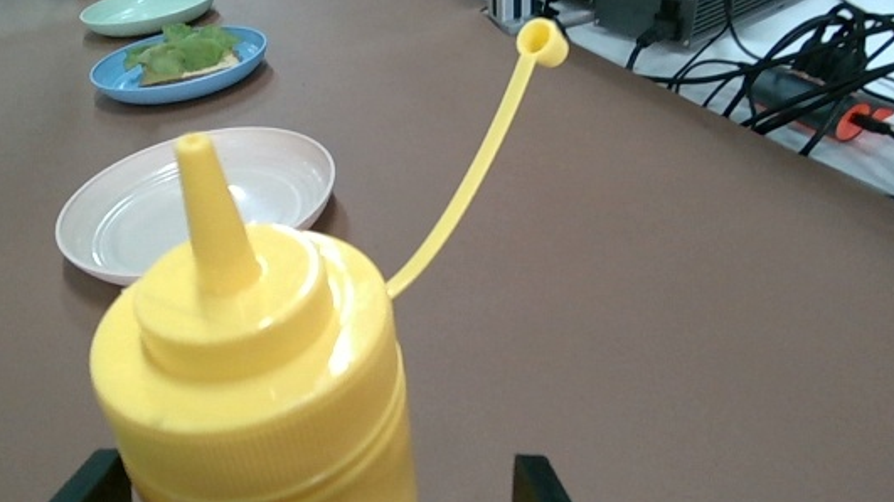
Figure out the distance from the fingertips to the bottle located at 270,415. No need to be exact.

Roughly 6 cm.

